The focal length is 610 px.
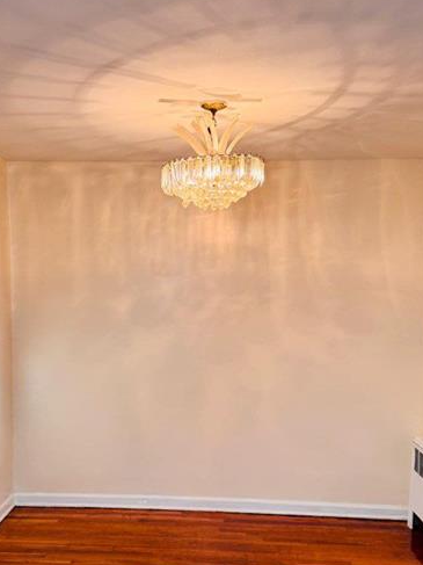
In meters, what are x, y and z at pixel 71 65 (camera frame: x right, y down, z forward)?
(-0.54, -0.82, 2.36)

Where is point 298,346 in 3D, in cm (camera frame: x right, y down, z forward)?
(60, 45, 423)

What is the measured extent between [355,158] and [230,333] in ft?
4.72

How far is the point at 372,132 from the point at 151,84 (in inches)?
57.2

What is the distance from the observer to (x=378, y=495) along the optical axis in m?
4.19

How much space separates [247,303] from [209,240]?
1.67ft

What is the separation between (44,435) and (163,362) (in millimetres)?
1024

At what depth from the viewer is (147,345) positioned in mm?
4255

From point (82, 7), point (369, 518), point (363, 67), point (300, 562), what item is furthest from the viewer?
point (369, 518)

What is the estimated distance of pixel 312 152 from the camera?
399cm

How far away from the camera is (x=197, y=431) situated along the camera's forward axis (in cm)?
426

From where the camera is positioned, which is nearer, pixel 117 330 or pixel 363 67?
pixel 363 67

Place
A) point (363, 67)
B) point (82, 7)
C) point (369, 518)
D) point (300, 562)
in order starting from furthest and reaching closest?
point (369, 518)
point (300, 562)
point (363, 67)
point (82, 7)

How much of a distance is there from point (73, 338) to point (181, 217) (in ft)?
3.75

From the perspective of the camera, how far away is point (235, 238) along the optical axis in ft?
14.0

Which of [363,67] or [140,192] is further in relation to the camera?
[140,192]

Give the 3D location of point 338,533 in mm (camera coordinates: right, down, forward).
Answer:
(842, 1652, 3922)

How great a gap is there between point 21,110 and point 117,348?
72.6 inches

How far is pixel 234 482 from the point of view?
425 centimetres

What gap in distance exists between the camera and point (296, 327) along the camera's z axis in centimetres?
423

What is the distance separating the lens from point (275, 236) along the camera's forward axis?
167 inches

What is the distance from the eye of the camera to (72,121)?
10.4 feet
